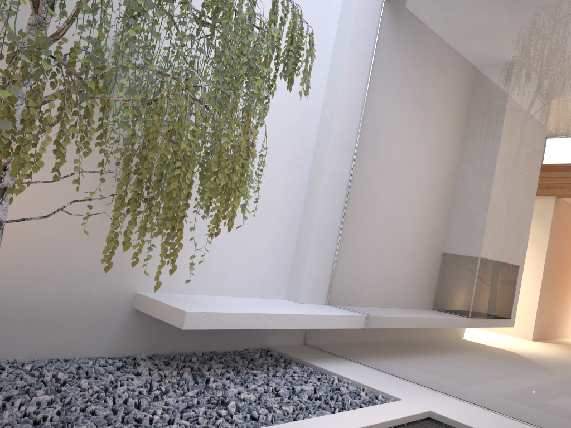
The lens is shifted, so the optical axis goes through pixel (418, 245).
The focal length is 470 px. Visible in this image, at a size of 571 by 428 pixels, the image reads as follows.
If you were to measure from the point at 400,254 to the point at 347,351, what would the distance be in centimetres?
92

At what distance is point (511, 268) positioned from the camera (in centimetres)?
303

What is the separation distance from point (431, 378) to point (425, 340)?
0.88 feet

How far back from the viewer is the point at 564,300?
2.79m

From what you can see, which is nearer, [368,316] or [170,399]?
[170,399]

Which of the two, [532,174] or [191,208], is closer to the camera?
[532,174]

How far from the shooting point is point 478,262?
10.5 ft

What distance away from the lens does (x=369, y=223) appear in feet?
12.7

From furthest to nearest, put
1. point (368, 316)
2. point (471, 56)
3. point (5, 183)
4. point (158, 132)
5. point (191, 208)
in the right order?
1. point (368, 316)
2. point (471, 56)
3. point (191, 208)
4. point (5, 183)
5. point (158, 132)

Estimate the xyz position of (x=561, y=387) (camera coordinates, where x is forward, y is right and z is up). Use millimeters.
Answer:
(2729, 852, -823)

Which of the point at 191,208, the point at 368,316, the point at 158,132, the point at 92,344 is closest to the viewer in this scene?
the point at 158,132

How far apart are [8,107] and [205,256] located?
203 centimetres

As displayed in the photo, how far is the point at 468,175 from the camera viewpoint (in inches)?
131

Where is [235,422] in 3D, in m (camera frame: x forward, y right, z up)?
(2.21, -0.85, -0.83)

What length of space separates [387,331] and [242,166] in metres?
2.05

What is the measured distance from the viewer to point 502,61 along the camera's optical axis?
3.30 metres

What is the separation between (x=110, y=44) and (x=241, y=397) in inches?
87.1

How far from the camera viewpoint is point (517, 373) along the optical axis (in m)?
2.90

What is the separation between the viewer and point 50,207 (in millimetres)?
2624

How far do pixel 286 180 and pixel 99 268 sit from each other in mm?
1451

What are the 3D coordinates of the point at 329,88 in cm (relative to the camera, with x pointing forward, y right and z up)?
(398, -78, 134)

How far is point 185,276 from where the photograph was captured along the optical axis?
326cm

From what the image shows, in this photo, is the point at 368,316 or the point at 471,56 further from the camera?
the point at 368,316
